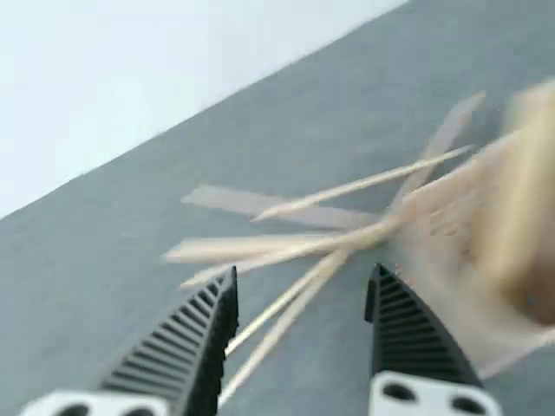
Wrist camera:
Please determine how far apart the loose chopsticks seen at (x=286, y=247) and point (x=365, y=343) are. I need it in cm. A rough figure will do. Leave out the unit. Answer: 9
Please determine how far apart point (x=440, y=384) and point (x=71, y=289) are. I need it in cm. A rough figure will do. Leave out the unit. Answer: 33
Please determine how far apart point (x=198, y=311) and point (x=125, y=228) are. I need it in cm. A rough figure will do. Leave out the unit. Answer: 27
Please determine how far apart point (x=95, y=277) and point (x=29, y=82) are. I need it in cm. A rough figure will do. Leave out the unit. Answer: 23
